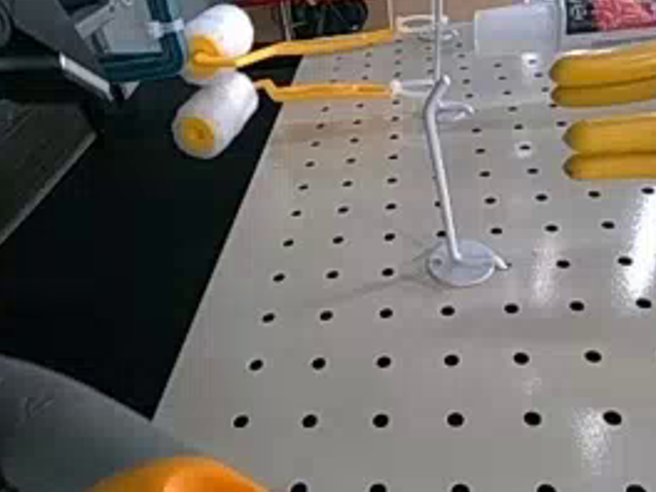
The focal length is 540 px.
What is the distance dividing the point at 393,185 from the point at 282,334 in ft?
0.426

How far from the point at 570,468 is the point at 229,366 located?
14.6cm

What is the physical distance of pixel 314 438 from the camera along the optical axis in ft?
0.689

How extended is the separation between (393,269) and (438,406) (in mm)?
84

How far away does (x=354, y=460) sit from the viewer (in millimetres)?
199

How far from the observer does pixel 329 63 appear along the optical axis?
52.3 cm

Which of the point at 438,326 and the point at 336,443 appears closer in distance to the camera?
the point at 336,443

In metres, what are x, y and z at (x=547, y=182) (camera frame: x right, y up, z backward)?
(0.130, 0.037, -0.314)

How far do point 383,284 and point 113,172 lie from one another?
13.29 inches

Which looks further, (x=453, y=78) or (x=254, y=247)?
(x=453, y=78)

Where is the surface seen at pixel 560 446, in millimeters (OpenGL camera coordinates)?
(84, -73, -190)

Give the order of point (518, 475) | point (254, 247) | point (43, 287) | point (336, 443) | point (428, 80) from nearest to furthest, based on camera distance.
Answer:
point (518, 475) < point (336, 443) < point (254, 247) < point (43, 287) < point (428, 80)

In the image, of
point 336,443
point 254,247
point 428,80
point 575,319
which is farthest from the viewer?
point 428,80

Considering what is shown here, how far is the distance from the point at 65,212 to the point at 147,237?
11.3 cm

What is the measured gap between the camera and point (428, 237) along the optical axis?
29.2 cm

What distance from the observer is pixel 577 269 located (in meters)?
0.255

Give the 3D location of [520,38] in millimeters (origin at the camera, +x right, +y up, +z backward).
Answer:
(125, 134, -345)

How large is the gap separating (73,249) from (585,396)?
0.359 metres

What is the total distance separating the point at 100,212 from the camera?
1.470 ft

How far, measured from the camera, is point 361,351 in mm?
240

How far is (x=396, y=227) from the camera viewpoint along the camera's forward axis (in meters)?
0.304

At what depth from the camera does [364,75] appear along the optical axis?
487 millimetres

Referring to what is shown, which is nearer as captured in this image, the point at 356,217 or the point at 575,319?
the point at 575,319
